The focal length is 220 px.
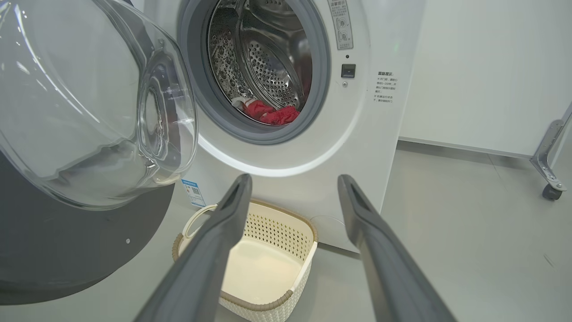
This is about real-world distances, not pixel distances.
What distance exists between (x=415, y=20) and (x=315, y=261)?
522 mm

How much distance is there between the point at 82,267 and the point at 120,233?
0.065m

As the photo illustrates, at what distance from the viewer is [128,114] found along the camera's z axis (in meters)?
0.224

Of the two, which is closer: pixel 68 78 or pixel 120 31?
pixel 68 78

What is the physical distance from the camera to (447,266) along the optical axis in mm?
519

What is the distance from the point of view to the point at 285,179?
0.489 metres

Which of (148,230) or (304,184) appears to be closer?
(148,230)

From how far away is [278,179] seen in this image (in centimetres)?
49.8

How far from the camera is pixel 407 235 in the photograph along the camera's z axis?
1.976 ft

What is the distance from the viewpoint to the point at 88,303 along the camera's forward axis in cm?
48.5

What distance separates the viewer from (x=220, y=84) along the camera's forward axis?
1.773ft

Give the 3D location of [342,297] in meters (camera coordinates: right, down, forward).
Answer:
(0.127, 0.302, 0.474)

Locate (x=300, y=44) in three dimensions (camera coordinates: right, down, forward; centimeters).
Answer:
(4.8, -34.7, 66.0)

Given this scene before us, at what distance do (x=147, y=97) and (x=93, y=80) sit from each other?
0.061 metres

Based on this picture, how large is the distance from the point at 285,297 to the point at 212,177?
0.357m

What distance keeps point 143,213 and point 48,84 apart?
22.5 centimetres

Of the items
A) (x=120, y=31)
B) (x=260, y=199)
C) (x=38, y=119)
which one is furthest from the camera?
(x=260, y=199)

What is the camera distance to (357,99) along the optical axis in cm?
35.6

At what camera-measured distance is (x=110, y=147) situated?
201 mm

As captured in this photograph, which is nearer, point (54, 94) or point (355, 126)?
point (54, 94)

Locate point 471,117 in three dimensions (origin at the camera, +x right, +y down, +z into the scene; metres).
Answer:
(0.691, -0.155, 0.790)

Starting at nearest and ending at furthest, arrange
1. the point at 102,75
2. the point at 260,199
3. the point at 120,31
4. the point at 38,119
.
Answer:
the point at 38,119 → the point at 102,75 → the point at 120,31 → the point at 260,199

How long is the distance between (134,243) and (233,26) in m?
0.647
